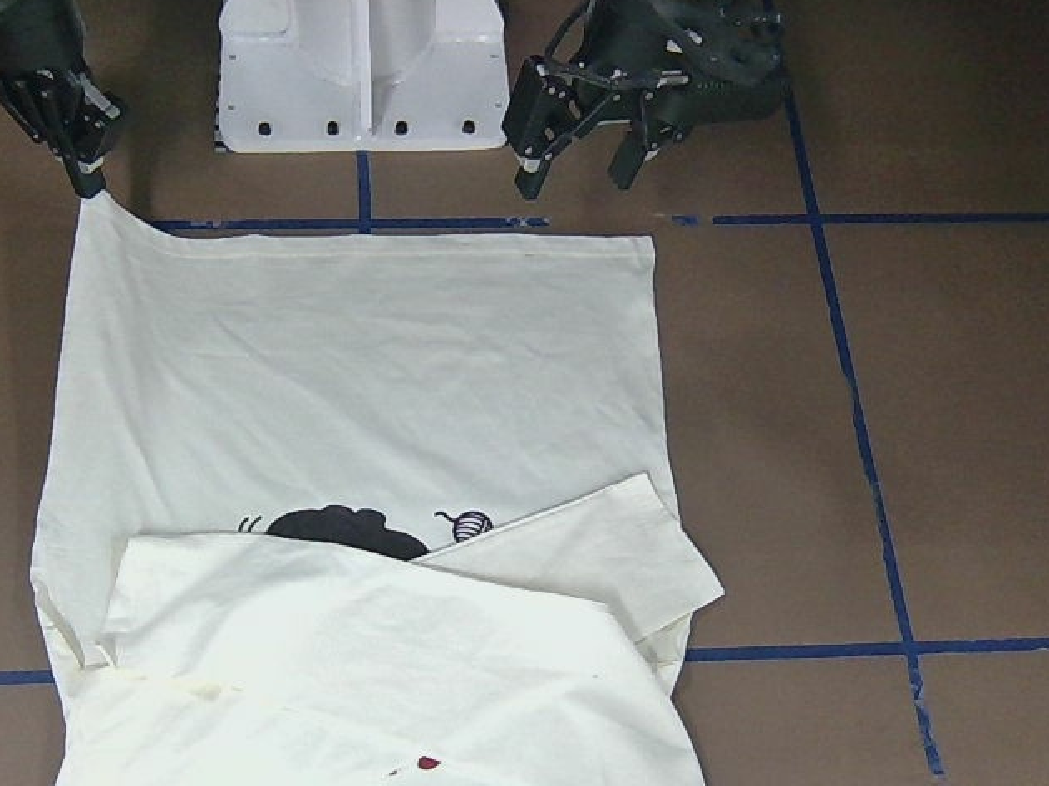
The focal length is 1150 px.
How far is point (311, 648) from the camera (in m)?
0.830
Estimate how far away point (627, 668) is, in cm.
81.2
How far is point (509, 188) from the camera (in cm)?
102.1
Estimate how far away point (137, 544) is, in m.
0.846
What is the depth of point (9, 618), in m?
0.841
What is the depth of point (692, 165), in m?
1.049
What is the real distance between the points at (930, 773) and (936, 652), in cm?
9.4
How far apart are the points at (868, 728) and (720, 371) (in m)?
0.311
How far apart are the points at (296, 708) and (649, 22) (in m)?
0.499
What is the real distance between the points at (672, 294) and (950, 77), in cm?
40.0
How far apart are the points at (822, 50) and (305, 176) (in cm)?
52.5
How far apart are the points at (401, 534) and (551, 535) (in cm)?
11.4
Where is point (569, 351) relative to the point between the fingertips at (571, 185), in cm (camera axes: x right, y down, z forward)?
1.2, 10.1, 12.9
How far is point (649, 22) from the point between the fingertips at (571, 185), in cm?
16.8
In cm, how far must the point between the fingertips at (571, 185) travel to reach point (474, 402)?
19.2
